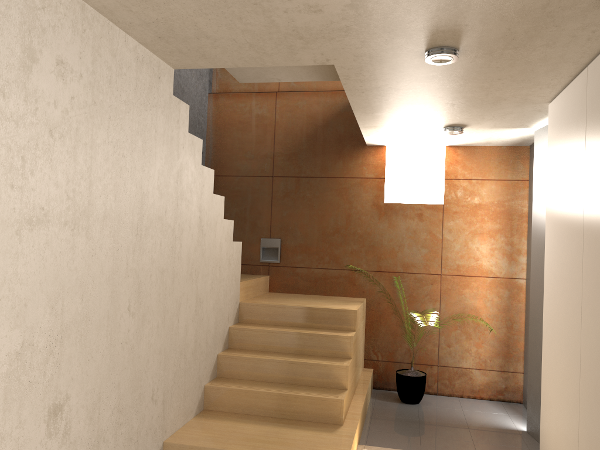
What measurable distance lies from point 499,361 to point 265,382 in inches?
97.9

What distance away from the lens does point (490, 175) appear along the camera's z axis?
520 centimetres

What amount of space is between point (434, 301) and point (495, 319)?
0.61 metres

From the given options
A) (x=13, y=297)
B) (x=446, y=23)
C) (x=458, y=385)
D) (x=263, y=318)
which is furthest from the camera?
(x=458, y=385)

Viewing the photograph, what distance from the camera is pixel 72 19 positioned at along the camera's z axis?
225cm

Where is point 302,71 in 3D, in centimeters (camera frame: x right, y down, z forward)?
(2, -121, 408)

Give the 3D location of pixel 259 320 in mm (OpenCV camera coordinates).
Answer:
(-360, 848, 4600)

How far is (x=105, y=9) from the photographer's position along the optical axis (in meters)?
2.40

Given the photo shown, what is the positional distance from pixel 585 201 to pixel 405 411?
8.81 feet

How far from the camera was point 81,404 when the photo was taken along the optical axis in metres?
2.40

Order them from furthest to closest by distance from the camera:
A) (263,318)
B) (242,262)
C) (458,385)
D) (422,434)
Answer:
(242,262) → (458,385) → (263,318) → (422,434)

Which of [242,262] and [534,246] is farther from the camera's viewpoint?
[242,262]

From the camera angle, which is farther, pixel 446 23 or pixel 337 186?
pixel 337 186

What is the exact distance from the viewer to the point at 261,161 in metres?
5.69

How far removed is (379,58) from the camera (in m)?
2.88

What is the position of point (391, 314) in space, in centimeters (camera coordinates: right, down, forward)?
(94, 92, 535)

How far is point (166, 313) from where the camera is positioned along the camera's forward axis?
127 inches

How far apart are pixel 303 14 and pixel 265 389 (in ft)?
8.68

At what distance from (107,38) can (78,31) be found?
8.9 inches

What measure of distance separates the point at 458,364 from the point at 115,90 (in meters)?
4.16

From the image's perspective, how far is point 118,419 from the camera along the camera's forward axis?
273cm

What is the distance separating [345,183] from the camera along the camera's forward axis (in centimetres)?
550

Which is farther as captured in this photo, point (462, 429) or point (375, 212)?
point (375, 212)
